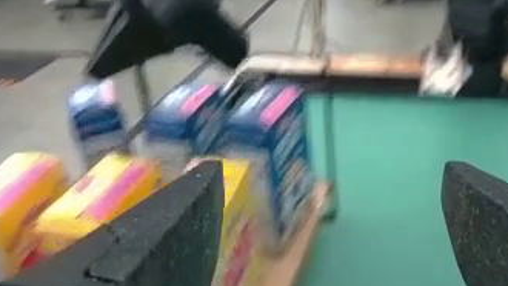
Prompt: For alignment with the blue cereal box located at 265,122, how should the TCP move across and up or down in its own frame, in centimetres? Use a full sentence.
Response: The in-plane displacement from the gripper axis to the blue cereal box located at 265,122 amounts to 2.8 centimetres to the left and 8.8 centimetres down.

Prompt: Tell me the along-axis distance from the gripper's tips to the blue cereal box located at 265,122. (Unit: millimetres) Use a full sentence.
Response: Moving straight along its axis, the tool tip reaches the level of the blue cereal box located at 265,122 after 241 millimetres.

